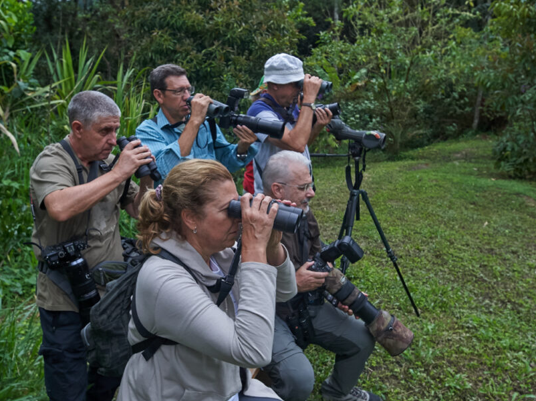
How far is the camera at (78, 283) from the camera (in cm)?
244.1
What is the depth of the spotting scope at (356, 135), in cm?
353.1
